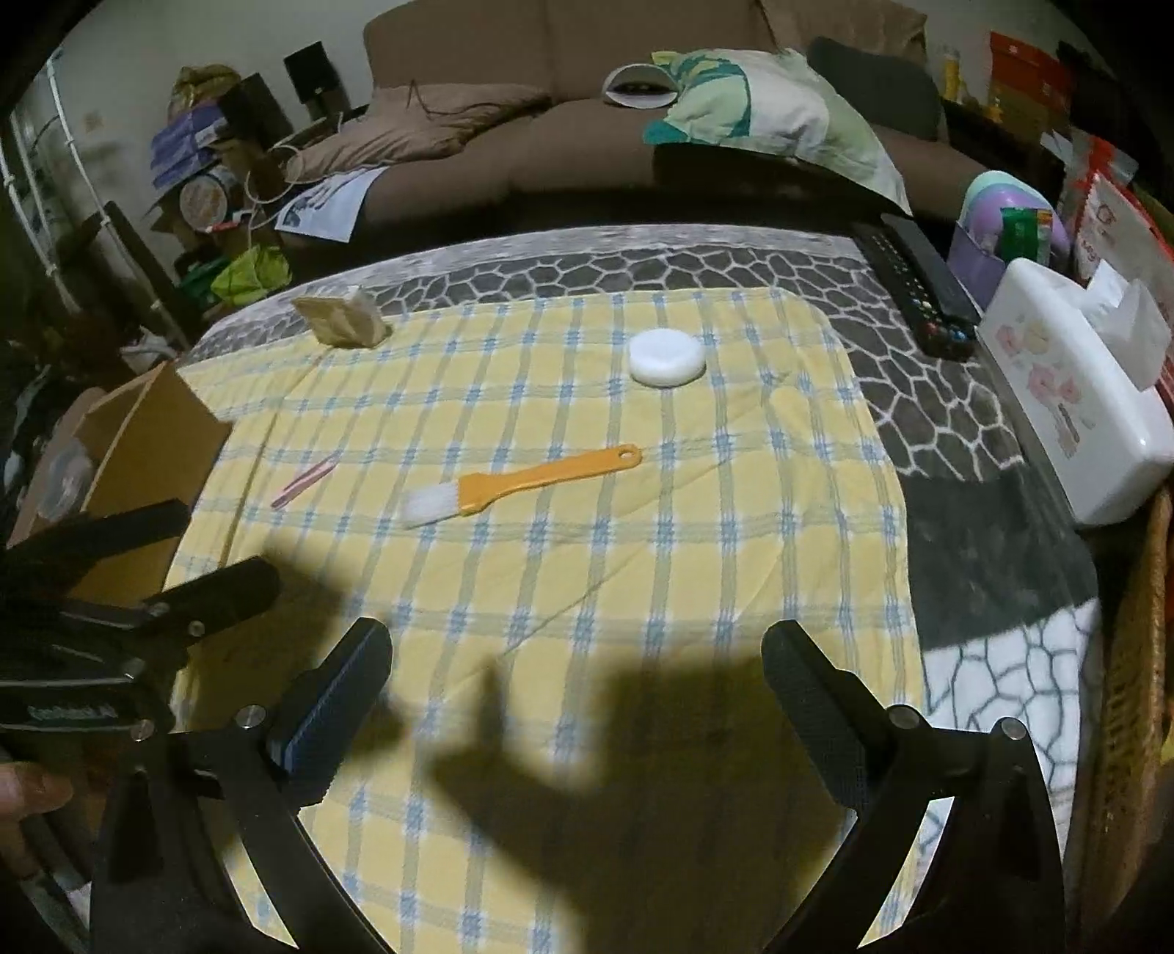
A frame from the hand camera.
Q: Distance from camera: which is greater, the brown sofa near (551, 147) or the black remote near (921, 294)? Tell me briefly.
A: the brown sofa
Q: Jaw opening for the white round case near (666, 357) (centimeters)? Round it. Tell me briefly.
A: 4 centimeters
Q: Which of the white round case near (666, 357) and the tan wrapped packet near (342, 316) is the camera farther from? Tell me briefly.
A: The tan wrapped packet, I'd say.
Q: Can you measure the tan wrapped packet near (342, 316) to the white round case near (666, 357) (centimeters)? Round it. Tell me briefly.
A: roughly 23 centimeters
